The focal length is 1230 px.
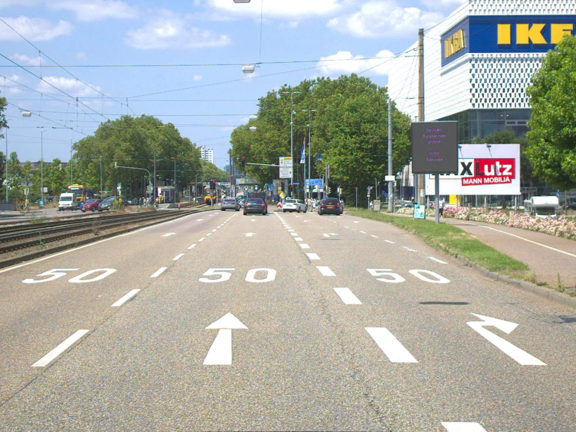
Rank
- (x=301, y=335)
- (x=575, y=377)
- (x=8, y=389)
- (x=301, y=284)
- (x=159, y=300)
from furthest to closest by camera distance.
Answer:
(x=301, y=284) → (x=159, y=300) → (x=301, y=335) → (x=575, y=377) → (x=8, y=389)

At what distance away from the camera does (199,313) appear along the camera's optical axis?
54.5 ft

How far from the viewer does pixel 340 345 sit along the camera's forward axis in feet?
42.8

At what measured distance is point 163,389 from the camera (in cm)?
1011

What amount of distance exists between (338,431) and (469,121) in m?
57.5

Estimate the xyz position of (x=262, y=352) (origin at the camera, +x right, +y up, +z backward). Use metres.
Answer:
(-0.26, -1.37, -12.44)

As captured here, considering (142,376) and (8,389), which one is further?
(142,376)

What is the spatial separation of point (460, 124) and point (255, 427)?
57.5 metres

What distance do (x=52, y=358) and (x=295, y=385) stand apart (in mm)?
2754

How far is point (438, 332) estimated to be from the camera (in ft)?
46.9

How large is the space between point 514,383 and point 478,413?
4.92 feet

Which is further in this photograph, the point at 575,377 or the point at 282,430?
the point at 575,377

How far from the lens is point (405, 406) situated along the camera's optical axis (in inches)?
366

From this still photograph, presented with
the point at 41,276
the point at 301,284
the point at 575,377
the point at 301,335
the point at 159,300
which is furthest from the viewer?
the point at 41,276

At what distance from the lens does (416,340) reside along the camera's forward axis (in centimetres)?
1346

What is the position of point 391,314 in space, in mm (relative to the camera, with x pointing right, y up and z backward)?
(1386, -1304, -16482)

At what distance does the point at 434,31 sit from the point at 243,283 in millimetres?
55677

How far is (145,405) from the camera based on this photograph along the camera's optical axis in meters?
9.37

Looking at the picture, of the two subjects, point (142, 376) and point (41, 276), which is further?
point (41, 276)

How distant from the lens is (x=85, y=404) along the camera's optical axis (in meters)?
9.54

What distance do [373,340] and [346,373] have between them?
2.38 meters

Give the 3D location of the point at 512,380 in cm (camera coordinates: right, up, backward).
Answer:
(195, -142, -1076)

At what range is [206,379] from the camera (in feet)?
35.1
